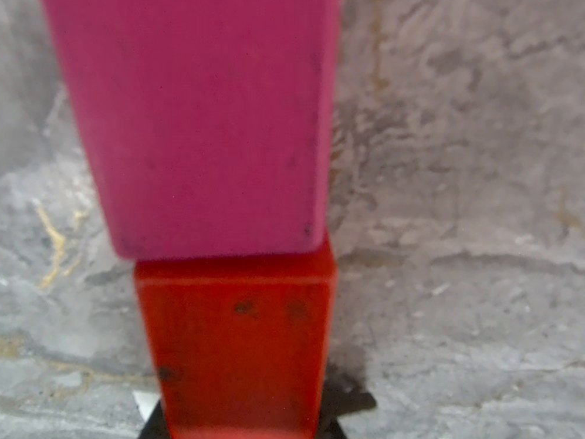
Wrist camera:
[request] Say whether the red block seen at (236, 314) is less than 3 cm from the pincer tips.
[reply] no
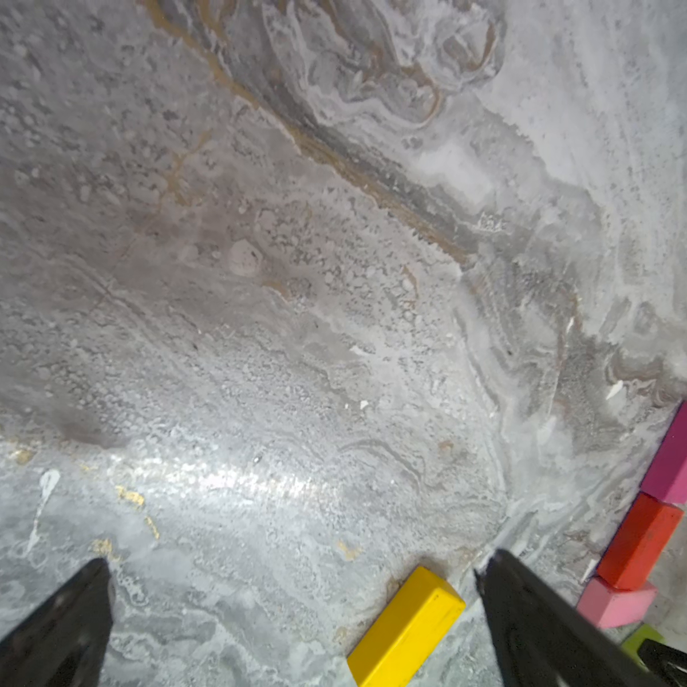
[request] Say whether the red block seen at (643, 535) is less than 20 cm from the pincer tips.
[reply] no
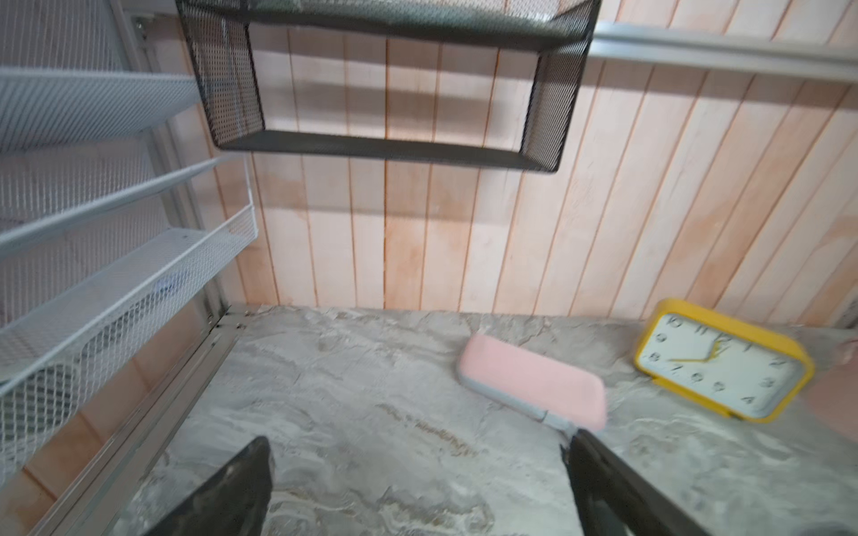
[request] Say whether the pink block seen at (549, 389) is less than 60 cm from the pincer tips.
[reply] yes
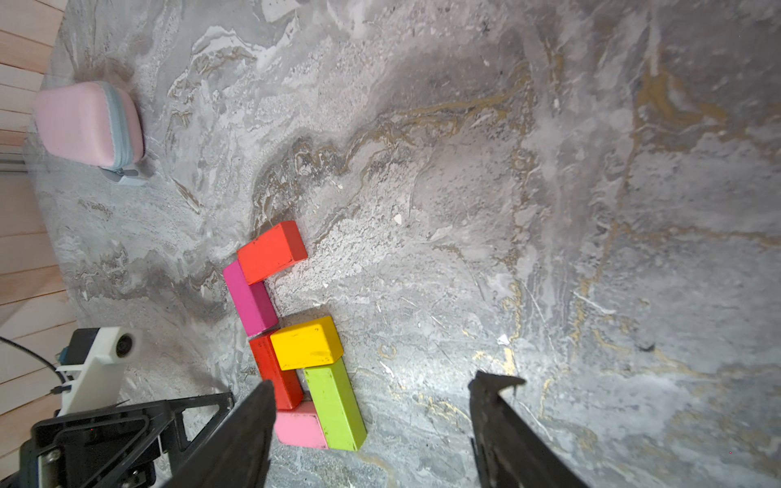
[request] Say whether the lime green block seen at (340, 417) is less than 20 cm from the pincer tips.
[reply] yes
